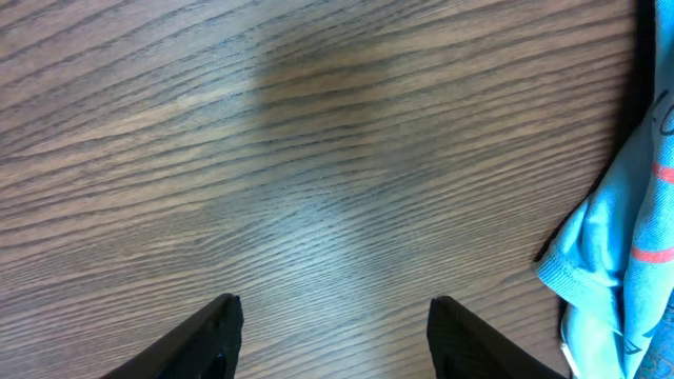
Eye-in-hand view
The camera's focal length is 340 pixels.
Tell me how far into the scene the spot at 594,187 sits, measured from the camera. Roughly 7.7 inches from the viewpoint.
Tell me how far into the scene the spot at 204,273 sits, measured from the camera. It's roughly 7.9 inches from the lens.
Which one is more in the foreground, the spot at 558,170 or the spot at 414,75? the spot at 414,75
